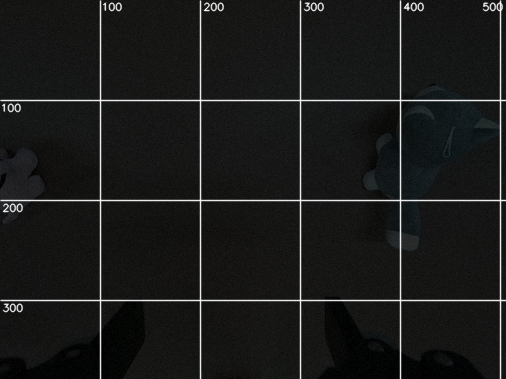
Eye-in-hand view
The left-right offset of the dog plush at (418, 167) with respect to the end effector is 27.8 cm to the right.
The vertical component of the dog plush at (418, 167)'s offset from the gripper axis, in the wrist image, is 6.0 cm up.
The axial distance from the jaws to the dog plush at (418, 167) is 33.2 cm.
